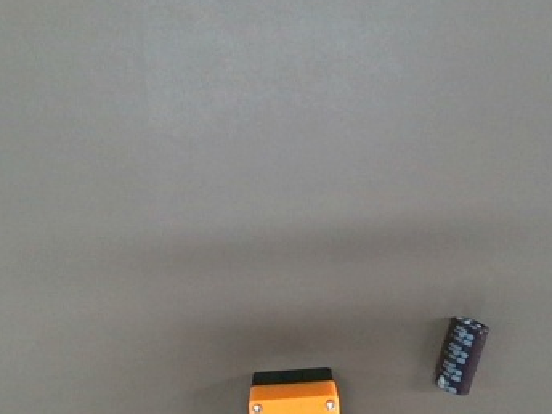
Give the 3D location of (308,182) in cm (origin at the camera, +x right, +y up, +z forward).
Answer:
(2.8, 2.0, 52.6)

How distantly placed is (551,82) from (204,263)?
1.073 ft

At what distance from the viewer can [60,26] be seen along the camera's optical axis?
0.51 metres

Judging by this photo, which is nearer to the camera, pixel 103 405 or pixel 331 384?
pixel 331 384

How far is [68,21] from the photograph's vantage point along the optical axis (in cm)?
51.3

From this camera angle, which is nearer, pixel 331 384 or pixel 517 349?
pixel 331 384

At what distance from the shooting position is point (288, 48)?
514 millimetres

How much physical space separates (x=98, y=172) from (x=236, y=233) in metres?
0.13

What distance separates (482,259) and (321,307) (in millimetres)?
145

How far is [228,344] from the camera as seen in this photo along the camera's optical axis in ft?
1.78

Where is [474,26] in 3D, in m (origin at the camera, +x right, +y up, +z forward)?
(0.161, 0.146, 0.510)

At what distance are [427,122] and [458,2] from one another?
9.8 cm

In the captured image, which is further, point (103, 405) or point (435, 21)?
point (103, 405)

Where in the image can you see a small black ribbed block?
(459,355)

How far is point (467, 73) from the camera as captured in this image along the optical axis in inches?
20.26

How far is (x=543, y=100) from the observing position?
1.695 feet

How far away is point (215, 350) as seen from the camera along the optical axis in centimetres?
54.4

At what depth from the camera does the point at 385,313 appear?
0.54 meters
